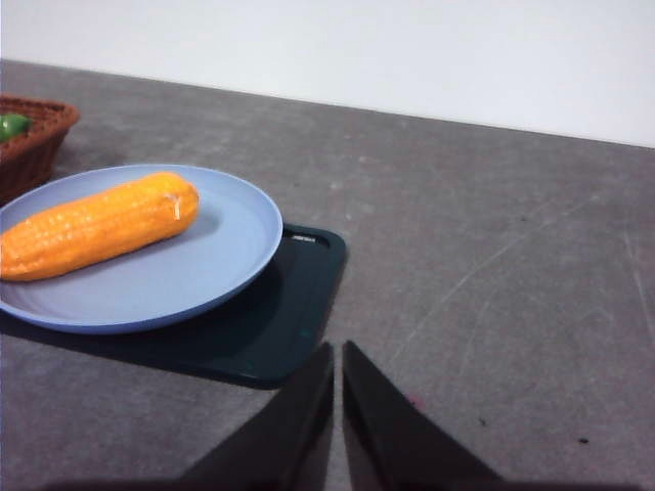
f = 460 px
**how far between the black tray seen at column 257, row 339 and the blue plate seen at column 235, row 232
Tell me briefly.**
About 4.4 inches, straight-line.

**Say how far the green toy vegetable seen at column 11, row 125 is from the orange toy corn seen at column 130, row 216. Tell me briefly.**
Close to 6.0 inches.

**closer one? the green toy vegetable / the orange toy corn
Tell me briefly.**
The orange toy corn.

